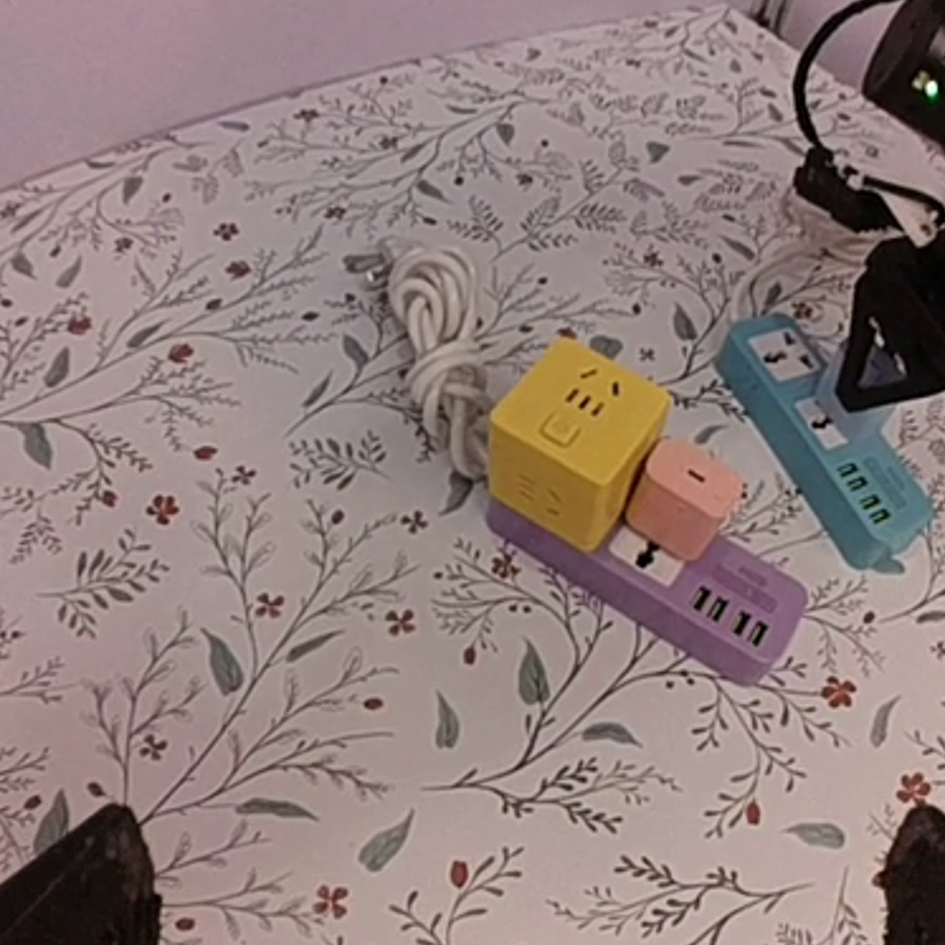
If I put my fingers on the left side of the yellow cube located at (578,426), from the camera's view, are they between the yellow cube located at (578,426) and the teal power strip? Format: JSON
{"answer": "no"}

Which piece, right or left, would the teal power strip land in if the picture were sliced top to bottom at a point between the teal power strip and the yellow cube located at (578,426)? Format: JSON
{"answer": "right"}

